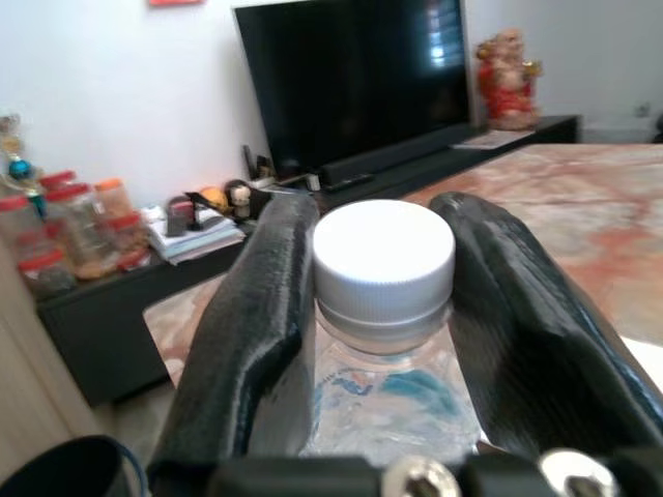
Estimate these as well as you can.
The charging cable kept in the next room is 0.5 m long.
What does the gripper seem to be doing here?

Gripping a capped bottle

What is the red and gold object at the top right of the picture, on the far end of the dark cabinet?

It is a decorative figurine in red and gold.

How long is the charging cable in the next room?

0.5 m

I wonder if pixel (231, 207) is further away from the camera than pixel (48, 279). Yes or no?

yes

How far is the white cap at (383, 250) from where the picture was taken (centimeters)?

7.8 cm

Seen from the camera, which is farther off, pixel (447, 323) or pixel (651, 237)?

pixel (651, 237)

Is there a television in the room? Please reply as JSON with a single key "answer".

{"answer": "yes"}

